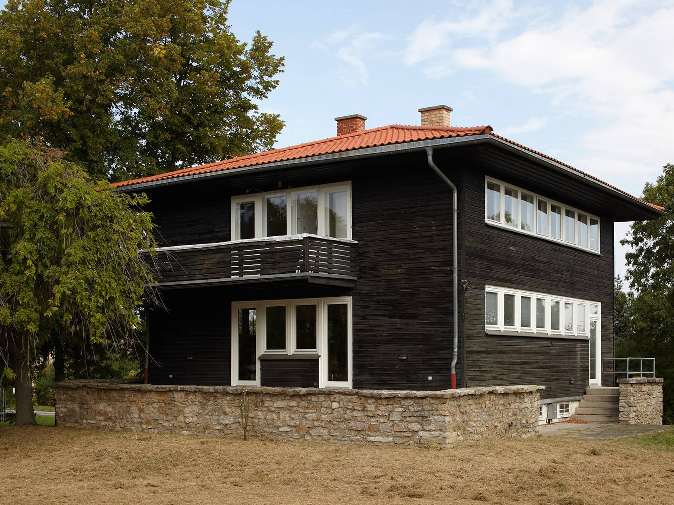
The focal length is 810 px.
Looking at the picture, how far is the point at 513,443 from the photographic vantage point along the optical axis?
47.4ft

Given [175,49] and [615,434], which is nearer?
[615,434]

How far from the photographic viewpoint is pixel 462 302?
16531 mm

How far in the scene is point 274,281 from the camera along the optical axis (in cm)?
1675

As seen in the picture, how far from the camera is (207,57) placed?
94.6 ft

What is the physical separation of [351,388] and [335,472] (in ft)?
17.8

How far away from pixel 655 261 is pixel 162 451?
26561mm

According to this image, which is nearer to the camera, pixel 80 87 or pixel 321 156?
pixel 321 156

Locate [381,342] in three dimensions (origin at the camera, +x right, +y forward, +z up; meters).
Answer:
(0.94, 17.30, -1.92)

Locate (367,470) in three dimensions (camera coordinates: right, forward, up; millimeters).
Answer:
(460, 12117, -3251)

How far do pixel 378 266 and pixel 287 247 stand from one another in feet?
6.92

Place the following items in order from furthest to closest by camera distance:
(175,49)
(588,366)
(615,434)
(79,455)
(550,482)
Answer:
(175,49) > (588,366) > (615,434) > (79,455) > (550,482)

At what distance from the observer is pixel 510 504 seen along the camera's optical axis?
402 inches

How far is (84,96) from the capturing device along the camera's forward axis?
25453mm

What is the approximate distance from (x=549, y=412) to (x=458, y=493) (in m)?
9.86

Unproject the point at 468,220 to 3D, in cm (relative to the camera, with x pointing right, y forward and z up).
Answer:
(276, 1700, 67)

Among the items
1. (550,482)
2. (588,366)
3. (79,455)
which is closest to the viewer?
(550,482)

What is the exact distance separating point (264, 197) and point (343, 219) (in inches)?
90.6

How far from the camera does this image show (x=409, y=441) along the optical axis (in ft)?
46.1

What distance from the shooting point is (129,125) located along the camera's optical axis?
28.2 meters

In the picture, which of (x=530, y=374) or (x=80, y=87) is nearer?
(x=530, y=374)

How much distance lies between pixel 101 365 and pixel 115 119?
8.58 metres

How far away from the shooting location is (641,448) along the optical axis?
15.2 metres
